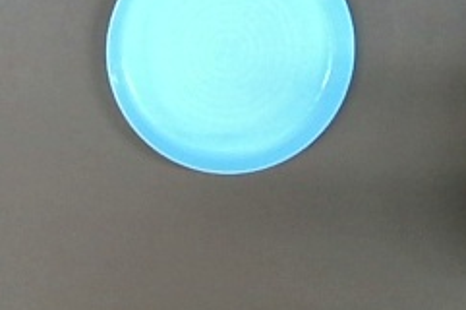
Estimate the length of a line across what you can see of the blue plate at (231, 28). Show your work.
True span ~ 18.6 cm
Opposite edges: (107, 50), (354, 50)
Span in pixels = 354 - 107 = 247 px
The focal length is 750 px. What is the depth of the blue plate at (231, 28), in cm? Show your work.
Depth = focal length * true span / span in pixels = 750 * 18.6 / 247 = 56.5 cm
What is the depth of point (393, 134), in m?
0.586
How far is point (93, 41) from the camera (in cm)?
58.2
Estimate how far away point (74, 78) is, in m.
0.586
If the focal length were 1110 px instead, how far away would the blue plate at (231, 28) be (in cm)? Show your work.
Depth = focal length * true span / span in pixels = 1110 * 18.6 / 247 = 83.6 cm
